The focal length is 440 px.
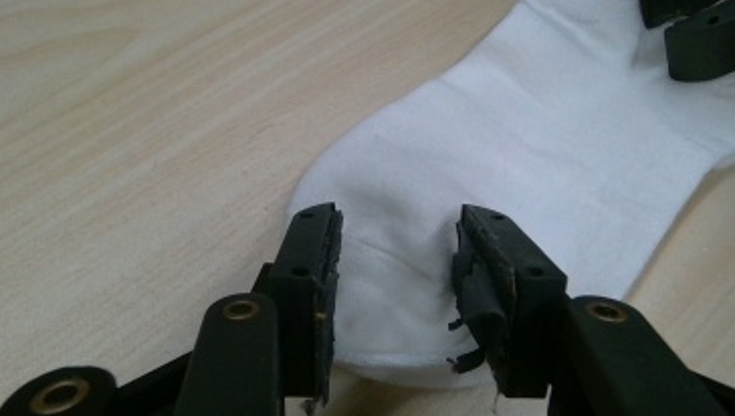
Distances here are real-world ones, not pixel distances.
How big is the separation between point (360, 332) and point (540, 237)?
0.054m

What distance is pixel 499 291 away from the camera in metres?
0.078

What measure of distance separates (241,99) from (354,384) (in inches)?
3.66

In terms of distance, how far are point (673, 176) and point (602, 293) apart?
0.189 feet

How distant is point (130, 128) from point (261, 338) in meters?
0.098

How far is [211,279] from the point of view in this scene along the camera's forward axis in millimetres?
111

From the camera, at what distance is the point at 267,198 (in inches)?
4.90

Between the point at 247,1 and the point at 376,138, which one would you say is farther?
the point at 247,1

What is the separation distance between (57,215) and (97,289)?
0.082 ft

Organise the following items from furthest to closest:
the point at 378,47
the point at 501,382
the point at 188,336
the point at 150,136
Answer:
1. the point at 378,47
2. the point at 150,136
3. the point at 188,336
4. the point at 501,382

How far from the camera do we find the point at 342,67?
0.153 m

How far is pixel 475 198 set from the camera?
11.5cm

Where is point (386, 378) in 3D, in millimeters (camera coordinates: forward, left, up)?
(100, -4, -39)

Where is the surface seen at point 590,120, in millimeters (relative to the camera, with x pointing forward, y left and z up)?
(145, -73, 29)

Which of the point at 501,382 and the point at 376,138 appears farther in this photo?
the point at 376,138

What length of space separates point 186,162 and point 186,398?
0.293ft

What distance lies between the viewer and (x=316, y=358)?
71 millimetres

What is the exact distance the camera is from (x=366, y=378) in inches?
3.87

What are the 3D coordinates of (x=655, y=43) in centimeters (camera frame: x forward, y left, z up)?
(16.9, -10.9, 6.3)

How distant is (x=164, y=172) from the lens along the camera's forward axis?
0.407 feet

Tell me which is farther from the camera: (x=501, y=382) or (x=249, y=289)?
(x=249, y=289)

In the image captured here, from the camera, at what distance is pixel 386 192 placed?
0.109m

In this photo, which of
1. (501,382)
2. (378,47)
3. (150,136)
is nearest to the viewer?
(501,382)
